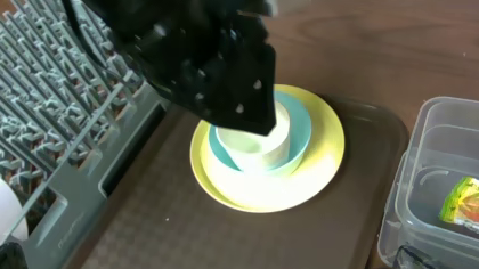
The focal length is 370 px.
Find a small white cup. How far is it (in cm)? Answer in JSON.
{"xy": [259, 153], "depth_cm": 36.0}
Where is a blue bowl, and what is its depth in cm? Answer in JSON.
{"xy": [300, 132], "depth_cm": 40.4}
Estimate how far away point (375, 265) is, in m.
0.353
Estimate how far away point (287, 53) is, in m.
0.552
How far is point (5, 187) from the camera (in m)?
0.415
